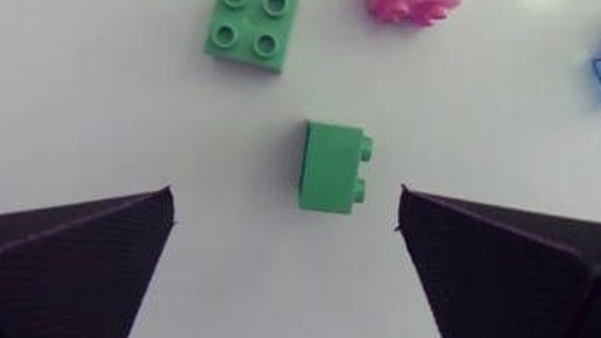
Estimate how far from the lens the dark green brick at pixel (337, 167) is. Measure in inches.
Depth: 5.5 inches.
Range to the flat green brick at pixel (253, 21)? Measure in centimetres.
It's about 14.1 centimetres away.
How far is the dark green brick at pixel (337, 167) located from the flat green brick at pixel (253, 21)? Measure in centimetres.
That's roughly 6.3 centimetres.
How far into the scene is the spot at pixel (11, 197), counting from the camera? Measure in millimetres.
I'd say 173 millimetres.
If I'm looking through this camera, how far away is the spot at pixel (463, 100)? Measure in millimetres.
It's about 167 millimetres away.
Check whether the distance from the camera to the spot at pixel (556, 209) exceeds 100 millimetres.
yes
